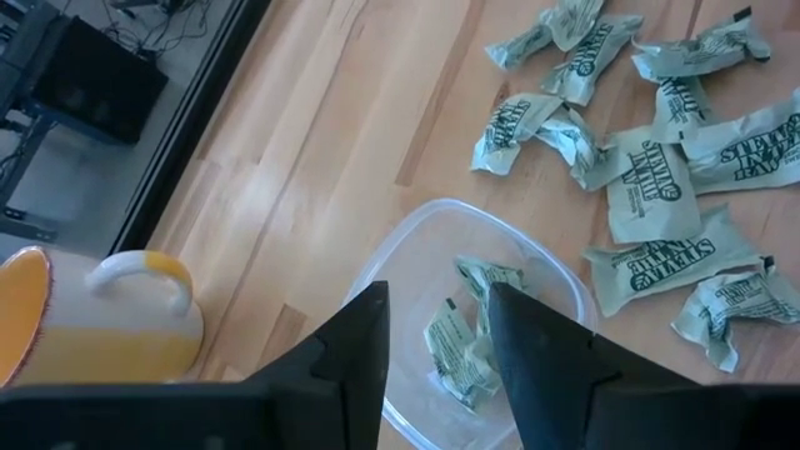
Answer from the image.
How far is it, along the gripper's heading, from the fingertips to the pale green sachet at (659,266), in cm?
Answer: About 5.3 cm
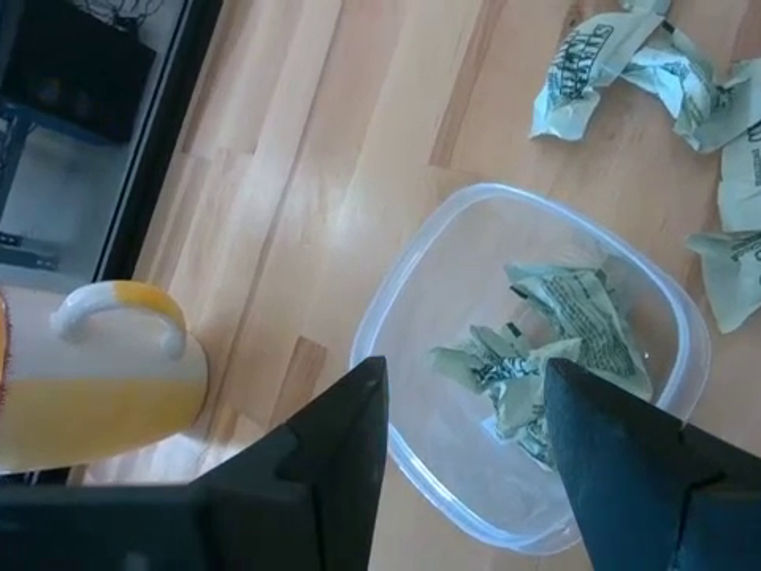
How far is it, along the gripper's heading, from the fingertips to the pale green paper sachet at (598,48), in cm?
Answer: About 9.9 cm
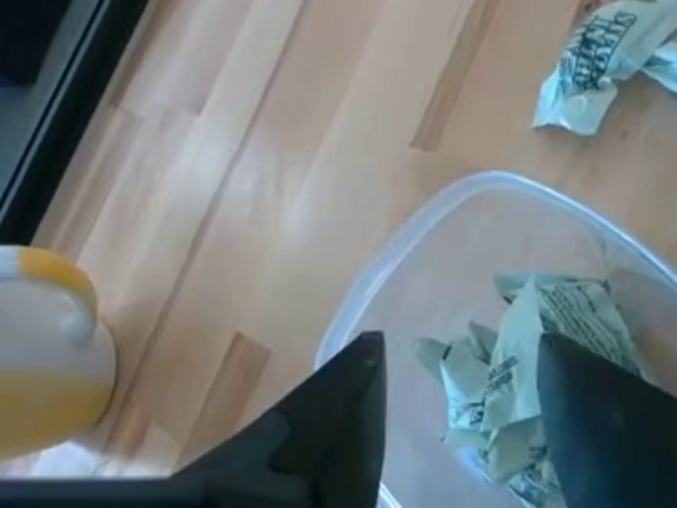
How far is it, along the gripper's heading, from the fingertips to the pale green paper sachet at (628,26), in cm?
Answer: About 10.1 cm
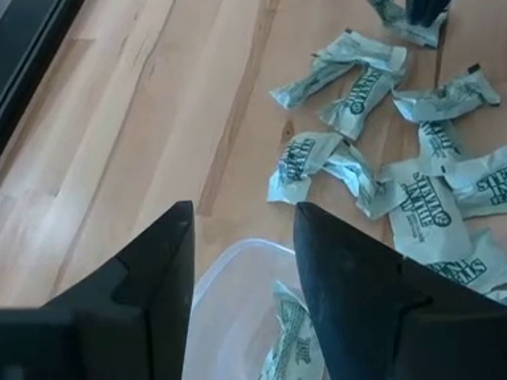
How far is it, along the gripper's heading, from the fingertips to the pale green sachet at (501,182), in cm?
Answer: About 9.2 cm
